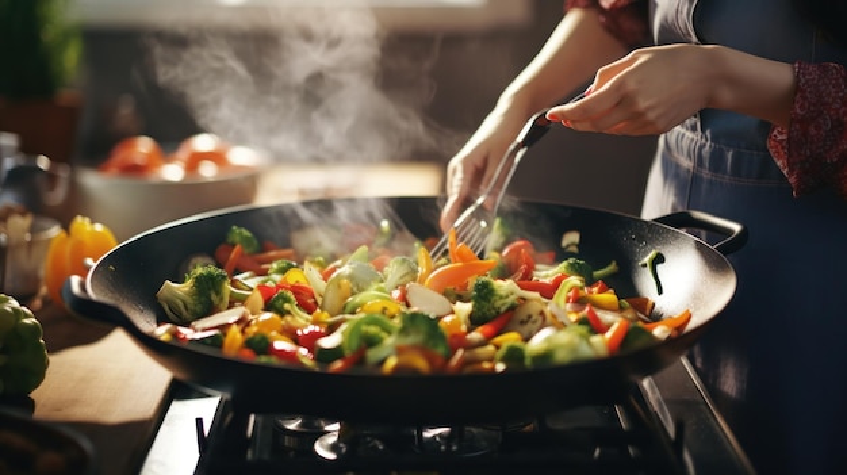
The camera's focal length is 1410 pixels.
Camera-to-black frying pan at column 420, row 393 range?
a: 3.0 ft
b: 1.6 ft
a
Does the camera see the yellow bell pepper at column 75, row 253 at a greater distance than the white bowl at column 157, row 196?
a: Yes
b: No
b
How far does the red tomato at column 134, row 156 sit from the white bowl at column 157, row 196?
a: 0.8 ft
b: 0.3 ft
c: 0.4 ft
c
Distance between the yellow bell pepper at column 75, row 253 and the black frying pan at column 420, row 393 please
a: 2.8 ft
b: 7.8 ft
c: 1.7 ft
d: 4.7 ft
c
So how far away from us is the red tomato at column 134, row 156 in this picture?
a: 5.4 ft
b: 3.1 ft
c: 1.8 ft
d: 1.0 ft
a
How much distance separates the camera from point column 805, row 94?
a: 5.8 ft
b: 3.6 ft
b
